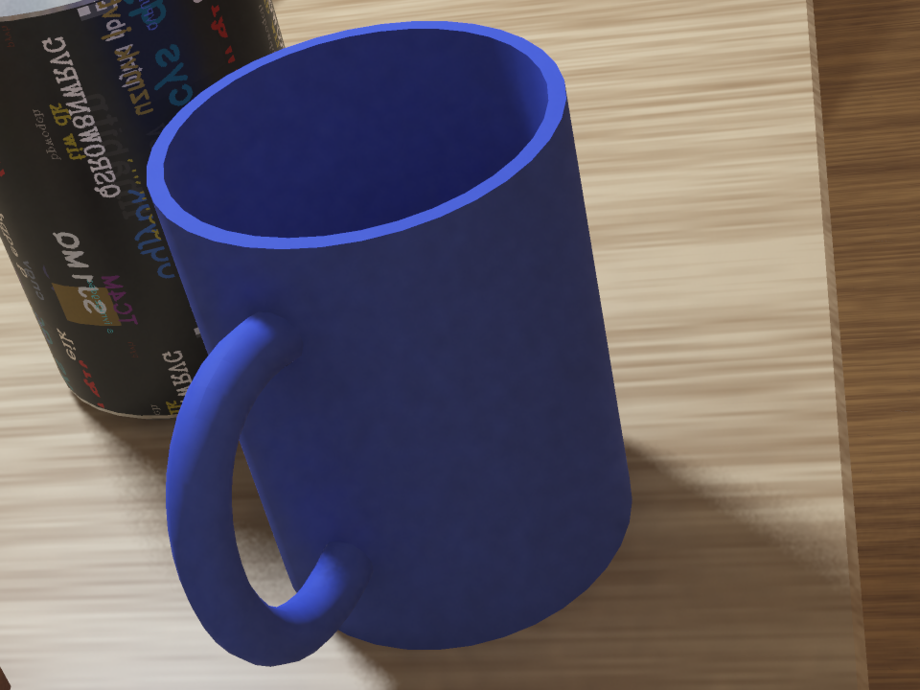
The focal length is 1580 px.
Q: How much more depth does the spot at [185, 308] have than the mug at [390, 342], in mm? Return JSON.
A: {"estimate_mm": 91}
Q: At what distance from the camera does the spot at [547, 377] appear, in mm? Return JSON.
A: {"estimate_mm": 270}
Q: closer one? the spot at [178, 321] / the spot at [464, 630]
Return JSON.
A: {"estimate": "spot at [464, 630]"}
